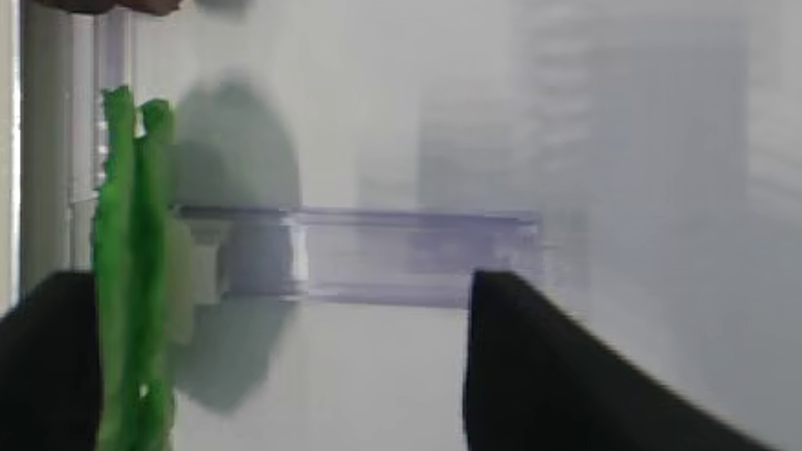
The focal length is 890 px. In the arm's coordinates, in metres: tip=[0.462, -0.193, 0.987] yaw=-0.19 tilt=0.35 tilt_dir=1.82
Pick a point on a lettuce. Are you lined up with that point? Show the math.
Lettuce: at (133, 283)
Going straight down, the gripper lands at: (364, 179)
Error right in the image: about -0.055 m
Error up in the image: about -0.020 m
Image right, in the arm's axes = (cos(yaw), sin(yaw)) = (cos(-0.19), sin(-0.19)) = (0.982, -0.189)
Image up, in the arm's axes = (-sin(yaw), cos(yaw)) = (0.189, 0.982)
Move = error right * image right + error up * image up = -0.055 * (0.982, -0.189) + (-0.020) * (0.189, 0.982) = (-0.058, -0.009) m
Goal = tip + move = (0.462, -0.193) + (-0.058, -0.009) = (0.404, -0.202) m
Length of the move = sqrt((-0.058)^2 + (-0.009)^2) = 0.059 m
Lined up (within 0.02 m)? 0.059 >= 0.02, so no
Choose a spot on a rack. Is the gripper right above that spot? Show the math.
Rack: at (362, 253)
Going straight down, the gripper lands at: (364, 179)
Error right in the image: about 0.000 m
Error up in the image: about -0.027 m
Image right, in the arm's axes = (cos(yaw), sin(yaw)) = (cos(-0.19), sin(-0.19)) = (0.982, -0.189)
Image up, in the arm's axes = (-sin(yaw), cos(yaw)) = (0.189, 0.982)
Move = error right * image right + error up * image up = 0.000 * (0.982, -0.189) + (-0.027) * (0.189, 0.982) = (-0.005, -0.027) m
Goal = tip + move = (0.462, -0.193) + (-0.005, -0.027) = (0.457, -0.220) m
Length of the move = sqrt((-0.005)^2 + (-0.027)^2) = 0.027 m
Lined up (within 0.02 m)? 0.027 >= 0.02, so no
